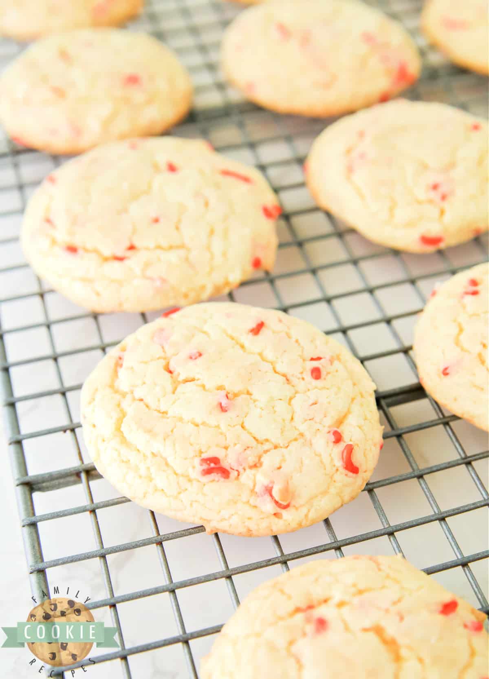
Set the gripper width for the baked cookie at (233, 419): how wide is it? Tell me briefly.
67 mm
